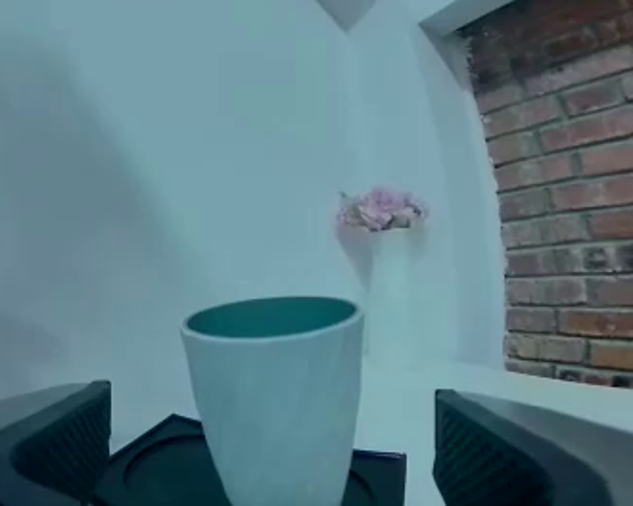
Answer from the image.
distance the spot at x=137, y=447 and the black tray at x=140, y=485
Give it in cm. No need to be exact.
Approximately 4 centimeters.
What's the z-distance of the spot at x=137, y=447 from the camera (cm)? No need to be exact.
It's 17 centimeters away.
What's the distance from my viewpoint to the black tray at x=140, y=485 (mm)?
About 137 millimeters.
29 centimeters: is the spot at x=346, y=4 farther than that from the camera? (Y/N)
Y
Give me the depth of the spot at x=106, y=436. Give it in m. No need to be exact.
Its depth is about 0.07 meters.
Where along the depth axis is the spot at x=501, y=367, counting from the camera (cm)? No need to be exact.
Looks like 59 centimeters.
